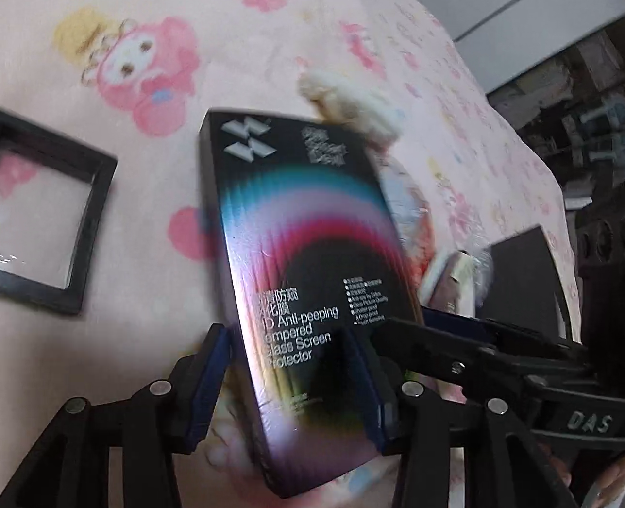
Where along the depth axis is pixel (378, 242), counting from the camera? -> 0.156 metres
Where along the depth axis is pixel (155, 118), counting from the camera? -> 0.126 metres
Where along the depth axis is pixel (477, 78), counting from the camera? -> 1.433 metres
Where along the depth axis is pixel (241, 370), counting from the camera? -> 0.108 metres
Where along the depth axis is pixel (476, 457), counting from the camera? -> 0.057 metres
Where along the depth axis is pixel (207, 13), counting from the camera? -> 0.159 metres
